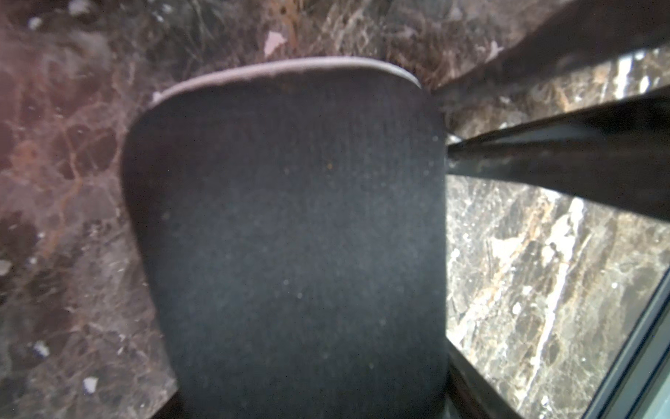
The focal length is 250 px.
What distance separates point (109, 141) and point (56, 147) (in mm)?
14

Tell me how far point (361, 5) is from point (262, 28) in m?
0.036

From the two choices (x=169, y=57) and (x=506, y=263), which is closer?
(x=169, y=57)

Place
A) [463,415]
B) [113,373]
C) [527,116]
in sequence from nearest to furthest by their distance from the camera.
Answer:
[463,415] → [113,373] → [527,116]

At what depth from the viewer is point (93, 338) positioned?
0.085m

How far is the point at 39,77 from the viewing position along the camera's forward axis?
0.068 meters

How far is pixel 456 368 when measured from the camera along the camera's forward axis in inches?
2.91

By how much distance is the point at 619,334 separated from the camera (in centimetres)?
15.9

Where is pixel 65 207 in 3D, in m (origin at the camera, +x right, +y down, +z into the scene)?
(-0.084, -0.001, 0.076)

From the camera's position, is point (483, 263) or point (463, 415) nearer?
point (463, 415)

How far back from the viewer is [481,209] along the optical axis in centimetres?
11.5

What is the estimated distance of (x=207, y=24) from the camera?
0.075 metres

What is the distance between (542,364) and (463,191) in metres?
0.119

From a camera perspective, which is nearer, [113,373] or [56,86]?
[56,86]

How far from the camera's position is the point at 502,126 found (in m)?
0.109

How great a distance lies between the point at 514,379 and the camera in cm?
14.6

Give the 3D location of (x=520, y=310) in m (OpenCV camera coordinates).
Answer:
(0.100, 0.051, 0.136)

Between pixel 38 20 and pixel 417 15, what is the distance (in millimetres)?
117

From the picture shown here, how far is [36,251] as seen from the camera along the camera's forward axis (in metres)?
0.076

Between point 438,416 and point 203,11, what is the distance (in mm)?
131

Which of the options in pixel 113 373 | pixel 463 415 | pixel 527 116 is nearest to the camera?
pixel 463 415

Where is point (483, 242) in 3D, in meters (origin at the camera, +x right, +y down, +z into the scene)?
(0.071, 0.015, 0.119)

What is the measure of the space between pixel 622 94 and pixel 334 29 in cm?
14.6
